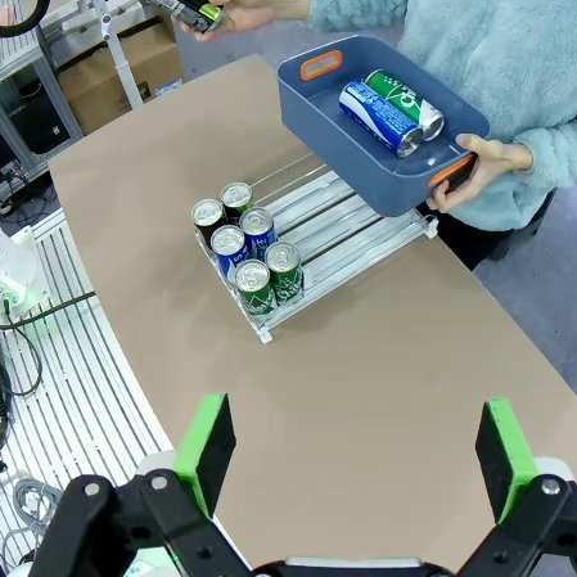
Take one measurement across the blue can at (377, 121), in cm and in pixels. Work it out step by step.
Actual size: about 5.0 cm
Edge pixels: (368, 132), (391, 105)
Apparent size = sqrt((391 - 368)^2 + (132 - 105)^2) = 35 px
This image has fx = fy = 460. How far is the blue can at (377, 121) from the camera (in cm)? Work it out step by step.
Distance = focal length * actual size / apparent size = 460 * 5.0 / 35 = 65.7 cm
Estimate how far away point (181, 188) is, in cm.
88.3
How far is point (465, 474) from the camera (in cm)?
66.7
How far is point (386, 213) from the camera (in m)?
0.644
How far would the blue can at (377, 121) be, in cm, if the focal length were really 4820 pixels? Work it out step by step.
Distance = focal length * actual size / apparent size = 4820 * 5.0 / 35 = 688.6 cm
